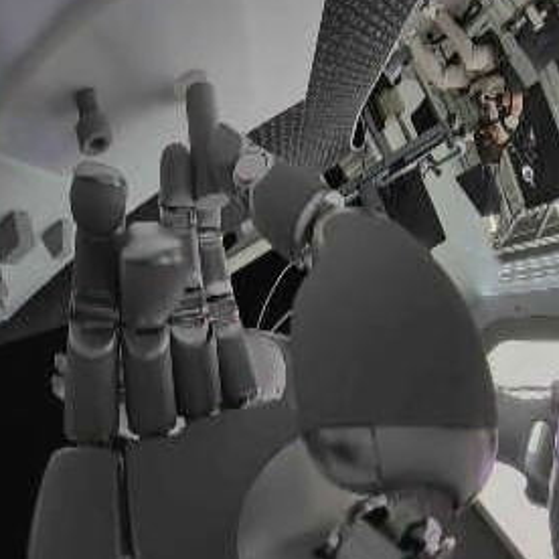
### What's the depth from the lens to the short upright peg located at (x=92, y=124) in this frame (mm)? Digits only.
75

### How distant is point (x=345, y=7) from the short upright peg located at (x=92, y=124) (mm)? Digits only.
153

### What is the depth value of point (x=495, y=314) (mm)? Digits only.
3080

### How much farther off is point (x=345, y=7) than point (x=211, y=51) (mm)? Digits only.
27

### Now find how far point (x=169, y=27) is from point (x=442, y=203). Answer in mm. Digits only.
3620

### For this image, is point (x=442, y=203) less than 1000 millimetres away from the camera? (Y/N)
N

